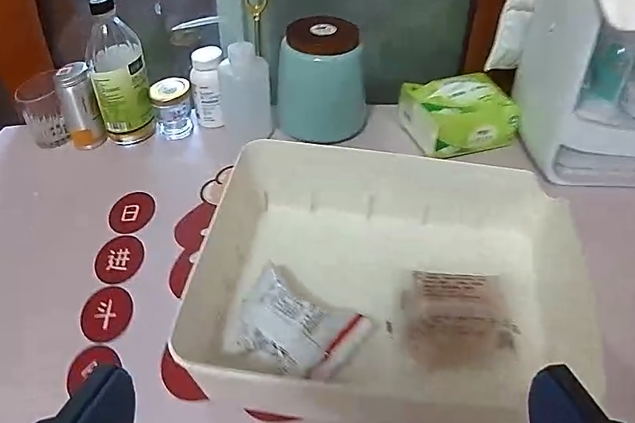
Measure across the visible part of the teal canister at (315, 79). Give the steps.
Real size ≈ 10.1 cm
Endpoints: (278, 79), (363, 79)
Size in the image = 363 − 278 = 85 px
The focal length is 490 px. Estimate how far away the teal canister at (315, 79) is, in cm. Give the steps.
Depth = focal length × real size ÷ size in the image = 490 × 10.1 ÷ 85 = 58.2 cm
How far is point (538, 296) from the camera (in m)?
0.441
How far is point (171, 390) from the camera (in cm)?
38.5
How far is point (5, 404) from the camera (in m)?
0.360
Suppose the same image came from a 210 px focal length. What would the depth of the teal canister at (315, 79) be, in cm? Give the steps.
Depth = focal length × real size ÷ size in the image = 210 × 10.1 ÷ 85 = 25.0 cm
